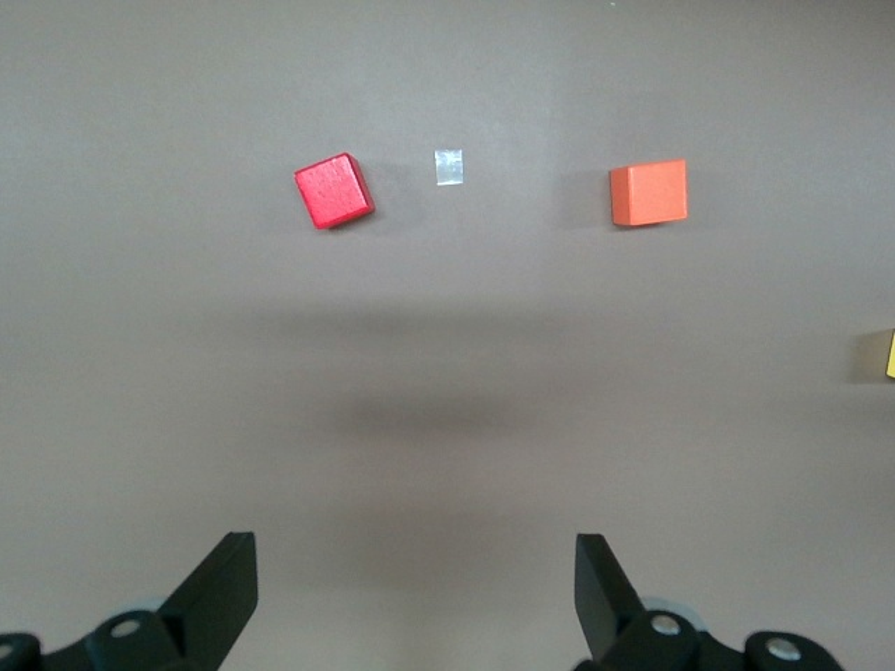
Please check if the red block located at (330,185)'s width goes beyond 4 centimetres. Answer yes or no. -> Yes.
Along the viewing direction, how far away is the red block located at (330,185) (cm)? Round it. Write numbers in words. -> Forty-five centimetres.
